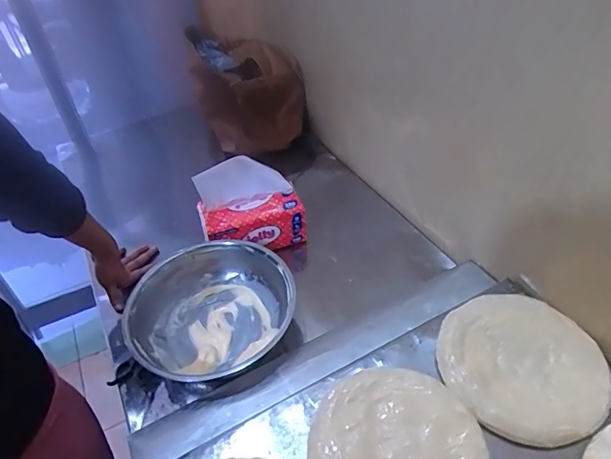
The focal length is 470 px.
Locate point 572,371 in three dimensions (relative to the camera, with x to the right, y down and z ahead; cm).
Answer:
(33.6, 17.9, 58.5)

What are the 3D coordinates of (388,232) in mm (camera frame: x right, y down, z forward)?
(164, 6, 918)

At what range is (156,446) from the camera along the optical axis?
63.5cm

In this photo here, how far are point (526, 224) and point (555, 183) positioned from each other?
0.093m

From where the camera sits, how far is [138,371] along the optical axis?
0.732 m

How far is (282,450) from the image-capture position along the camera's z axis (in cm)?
56.1

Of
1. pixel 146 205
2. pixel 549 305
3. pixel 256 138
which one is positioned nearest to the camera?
pixel 549 305

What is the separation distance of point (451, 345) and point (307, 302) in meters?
0.302

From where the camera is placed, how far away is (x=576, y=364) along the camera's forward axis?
0.591m

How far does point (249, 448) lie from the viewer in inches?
22.38

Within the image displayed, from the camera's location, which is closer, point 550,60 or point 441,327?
point 550,60

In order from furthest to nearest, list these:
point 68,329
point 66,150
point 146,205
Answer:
point 68,329
point 146,205
point 66,150

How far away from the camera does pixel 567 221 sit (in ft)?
1.953

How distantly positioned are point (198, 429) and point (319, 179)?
0.701 meters

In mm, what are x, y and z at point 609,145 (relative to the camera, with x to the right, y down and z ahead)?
(333, -92, 511)

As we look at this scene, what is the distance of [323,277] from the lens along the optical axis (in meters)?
0.890

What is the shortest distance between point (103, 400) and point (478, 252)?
132.7 cm

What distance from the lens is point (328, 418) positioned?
0.576 metres

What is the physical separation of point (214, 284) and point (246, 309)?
3.54 inches

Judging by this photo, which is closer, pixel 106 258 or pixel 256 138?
pixel 106 258

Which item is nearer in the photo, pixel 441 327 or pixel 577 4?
pixel 577 4

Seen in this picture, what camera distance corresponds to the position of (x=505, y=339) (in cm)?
62.7

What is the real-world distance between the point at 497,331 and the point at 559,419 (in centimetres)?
12.7
